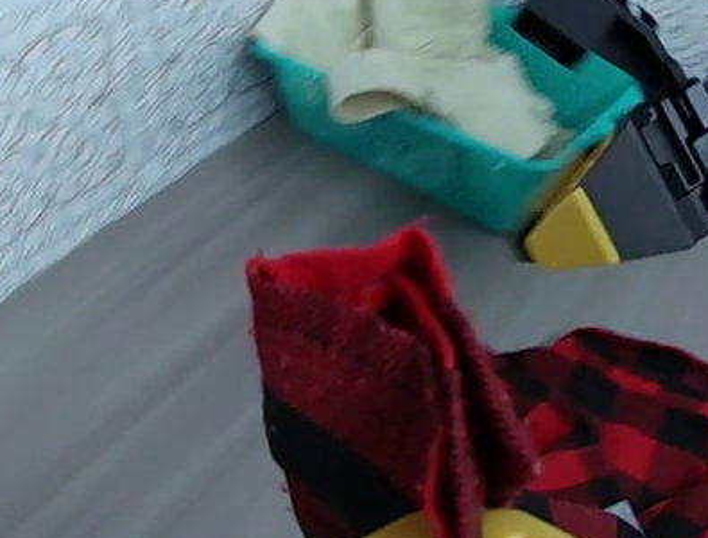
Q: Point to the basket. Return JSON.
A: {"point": [452, 165]}
